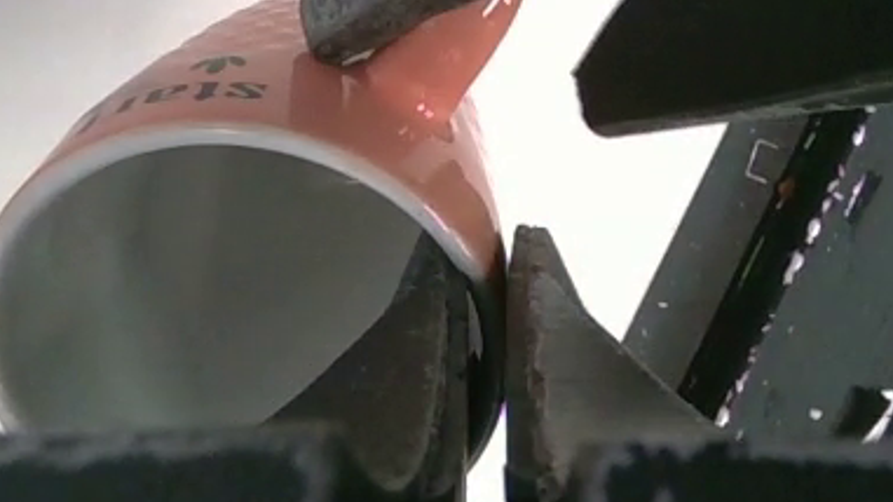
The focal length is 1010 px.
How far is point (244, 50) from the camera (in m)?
0.132
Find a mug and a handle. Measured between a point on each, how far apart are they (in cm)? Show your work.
Mug: pixel (198, 245), depth ≈ 16.0 cm
Handle: pixel (420, 73), depth ≈ 13.0 cm
Difference across the image ≈ 4.6 cm
Depth difference = 16.0 - 13.0 = 3.0 cm
Straight-line distance = sqrt(difference across the image^2 + depth difference^2) = sqrt(4.6^2 + 3.0^2) = 5.5 cm
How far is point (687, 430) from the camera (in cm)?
7.6
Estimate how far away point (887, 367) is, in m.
0.332
